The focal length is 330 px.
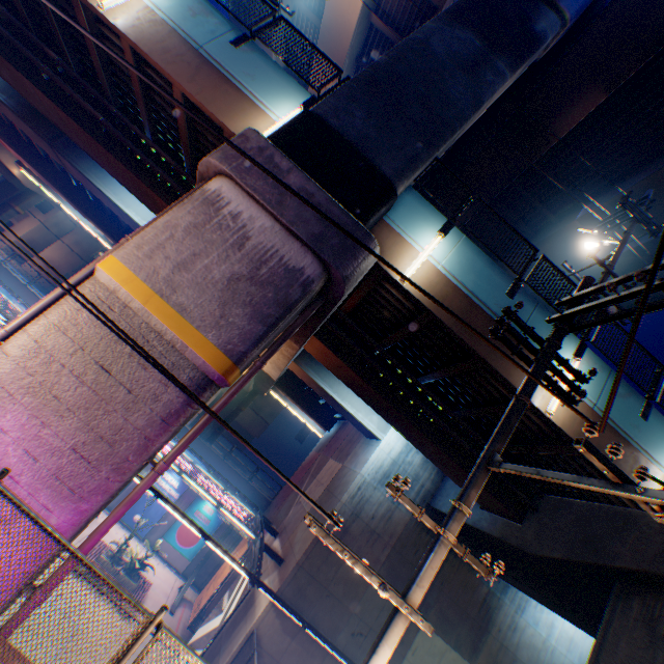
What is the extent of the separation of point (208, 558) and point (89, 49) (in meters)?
26.5

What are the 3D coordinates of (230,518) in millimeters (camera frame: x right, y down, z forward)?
(-4646, 8554, 15250)

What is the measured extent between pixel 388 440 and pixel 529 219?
58.5 ft

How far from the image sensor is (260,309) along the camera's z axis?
21.7 feet

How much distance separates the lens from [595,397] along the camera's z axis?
895 cm

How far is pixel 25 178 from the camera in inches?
1298

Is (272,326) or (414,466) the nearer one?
(272,326)

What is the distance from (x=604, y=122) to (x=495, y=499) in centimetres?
1868

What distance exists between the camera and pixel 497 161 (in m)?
19.5

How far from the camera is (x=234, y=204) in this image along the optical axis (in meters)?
7.02

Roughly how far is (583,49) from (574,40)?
1.78 feet

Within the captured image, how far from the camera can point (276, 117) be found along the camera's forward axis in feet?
28.6

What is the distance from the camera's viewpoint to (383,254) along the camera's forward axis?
849 cm

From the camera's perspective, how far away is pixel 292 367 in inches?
692

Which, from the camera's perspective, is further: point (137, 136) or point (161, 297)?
point (137, 136)

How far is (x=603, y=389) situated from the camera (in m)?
9.08

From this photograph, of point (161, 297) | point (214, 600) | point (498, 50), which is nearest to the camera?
point (161, 297)

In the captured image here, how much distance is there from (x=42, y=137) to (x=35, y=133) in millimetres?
634

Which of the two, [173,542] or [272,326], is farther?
[173,542]

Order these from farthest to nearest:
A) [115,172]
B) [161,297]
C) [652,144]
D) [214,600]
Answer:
[214,600] > [652,144] > [115,172] > [161,297]

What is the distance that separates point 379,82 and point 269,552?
18501mm

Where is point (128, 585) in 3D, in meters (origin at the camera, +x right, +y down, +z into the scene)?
(-10.47, 13.02, 17.05)

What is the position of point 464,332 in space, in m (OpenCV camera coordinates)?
(3.39, 0.01, 8.50)
